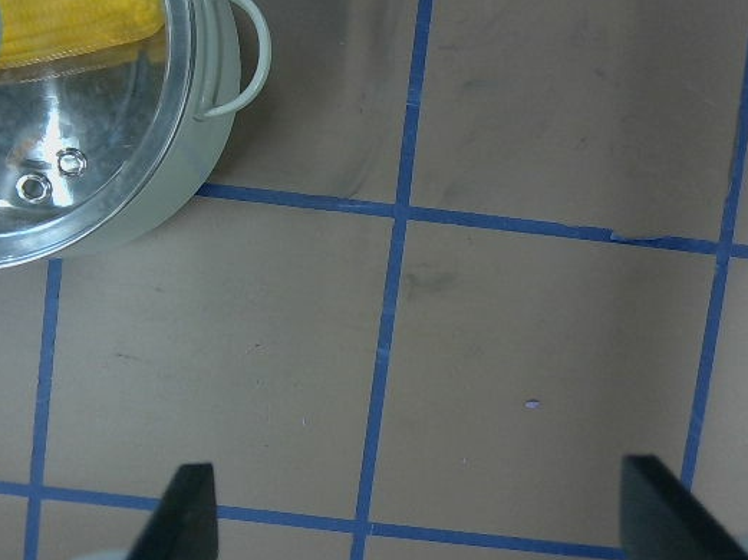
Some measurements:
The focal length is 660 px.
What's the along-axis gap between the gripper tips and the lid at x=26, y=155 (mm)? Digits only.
243
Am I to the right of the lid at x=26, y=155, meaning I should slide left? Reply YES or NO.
YES
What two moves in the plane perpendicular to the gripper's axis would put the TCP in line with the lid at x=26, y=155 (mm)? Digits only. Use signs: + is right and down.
-213, -79
